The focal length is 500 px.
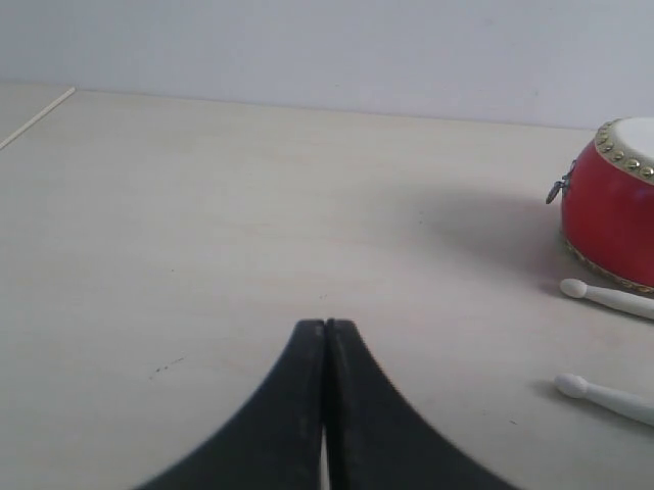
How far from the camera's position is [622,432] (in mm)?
306

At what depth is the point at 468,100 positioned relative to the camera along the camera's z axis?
26.28 inches

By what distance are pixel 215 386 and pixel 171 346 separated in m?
0.046

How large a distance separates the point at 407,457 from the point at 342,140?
562 millimetres

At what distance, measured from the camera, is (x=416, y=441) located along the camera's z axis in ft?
0.229

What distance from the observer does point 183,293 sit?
0.383m

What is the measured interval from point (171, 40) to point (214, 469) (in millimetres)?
668

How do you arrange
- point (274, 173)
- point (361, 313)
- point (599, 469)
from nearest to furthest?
point (599, 469), point (361, 313), point (274, 173)

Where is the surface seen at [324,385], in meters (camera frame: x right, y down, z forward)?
(0.000, 0.031, 0.095)

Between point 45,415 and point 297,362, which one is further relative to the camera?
point 45,415

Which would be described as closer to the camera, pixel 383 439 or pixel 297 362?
pixel 383 439

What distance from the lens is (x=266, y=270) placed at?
40.9 centimetres

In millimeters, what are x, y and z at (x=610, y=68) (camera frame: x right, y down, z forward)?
(355, -190, 631)

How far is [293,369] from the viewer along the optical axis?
90 mm

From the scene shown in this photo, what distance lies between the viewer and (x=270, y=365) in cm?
33.2

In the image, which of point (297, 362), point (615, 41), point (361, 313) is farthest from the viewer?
point (615, 41)

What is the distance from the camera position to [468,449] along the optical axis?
0.291 meters

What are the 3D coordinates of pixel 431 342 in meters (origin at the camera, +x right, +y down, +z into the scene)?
(0.075, 0.085, 0.355)

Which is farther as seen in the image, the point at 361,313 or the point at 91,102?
the point at 91,102

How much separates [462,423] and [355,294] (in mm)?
122

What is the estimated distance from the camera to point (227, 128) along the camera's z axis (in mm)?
622

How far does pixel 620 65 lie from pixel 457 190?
0.294 metres

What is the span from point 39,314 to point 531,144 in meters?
0.557
